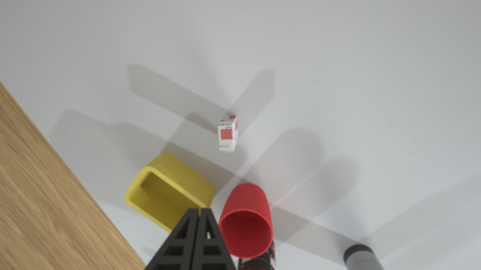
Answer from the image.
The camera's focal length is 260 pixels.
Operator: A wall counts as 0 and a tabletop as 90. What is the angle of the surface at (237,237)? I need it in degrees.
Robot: 3°.
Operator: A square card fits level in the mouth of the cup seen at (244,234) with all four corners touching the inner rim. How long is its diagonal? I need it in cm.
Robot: 6.4 centimeters.
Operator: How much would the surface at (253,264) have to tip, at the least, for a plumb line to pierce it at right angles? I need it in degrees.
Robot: 90°.
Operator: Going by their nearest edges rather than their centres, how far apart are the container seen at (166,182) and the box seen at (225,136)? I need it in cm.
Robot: 6.8 centimeters.
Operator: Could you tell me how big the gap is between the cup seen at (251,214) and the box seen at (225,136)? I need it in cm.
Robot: 6.4 centimeters.
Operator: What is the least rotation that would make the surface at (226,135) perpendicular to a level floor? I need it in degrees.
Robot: 90°.
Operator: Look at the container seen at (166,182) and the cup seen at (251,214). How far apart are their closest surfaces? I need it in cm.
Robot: 1.7 centimeters.
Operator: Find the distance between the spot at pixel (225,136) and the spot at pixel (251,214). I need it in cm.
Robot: 15.2 centimeters.
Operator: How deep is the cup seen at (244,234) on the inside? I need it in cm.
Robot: 7.9 centimeters.
